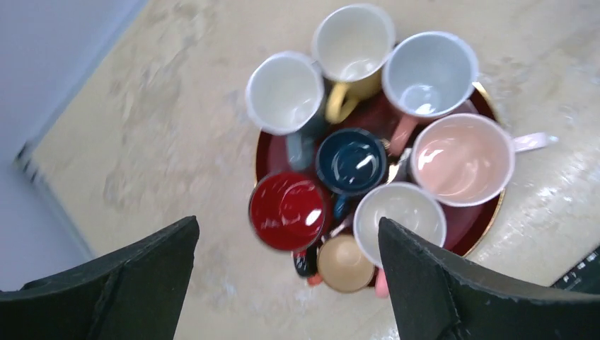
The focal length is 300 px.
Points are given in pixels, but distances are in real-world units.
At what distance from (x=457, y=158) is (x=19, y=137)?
2.426 ft

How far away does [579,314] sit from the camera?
0.045 metres

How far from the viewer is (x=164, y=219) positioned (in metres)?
0.472

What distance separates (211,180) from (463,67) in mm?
353

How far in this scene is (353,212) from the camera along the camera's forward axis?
35.1 cm

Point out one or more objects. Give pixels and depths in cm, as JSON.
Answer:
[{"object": "glossy red mug", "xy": [290, 211], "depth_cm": 34.8}, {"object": "tray", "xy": [475, 225], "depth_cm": 34.5}, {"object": "pink mug", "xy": [462, 159], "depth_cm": 30.0}, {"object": "navy mug", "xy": [352, 161], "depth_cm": 36.8}, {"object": "yellow mug", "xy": [352, 44], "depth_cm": 32.4}]

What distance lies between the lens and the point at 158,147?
48.5 cm

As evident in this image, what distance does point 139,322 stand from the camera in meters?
0.093

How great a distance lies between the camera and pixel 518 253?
0.340 metres

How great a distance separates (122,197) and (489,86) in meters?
0.559

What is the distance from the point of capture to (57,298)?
0.062 metres

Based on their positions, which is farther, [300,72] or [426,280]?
[300,72]

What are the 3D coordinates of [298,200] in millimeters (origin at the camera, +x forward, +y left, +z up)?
(341, 7, -31)

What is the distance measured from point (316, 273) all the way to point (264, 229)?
80 millimetres

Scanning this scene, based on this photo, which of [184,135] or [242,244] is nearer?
[242,244]

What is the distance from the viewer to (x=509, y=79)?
0.356 meters

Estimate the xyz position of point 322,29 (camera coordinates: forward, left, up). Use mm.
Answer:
(306, -18, 145)

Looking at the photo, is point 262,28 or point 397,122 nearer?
point 397,122
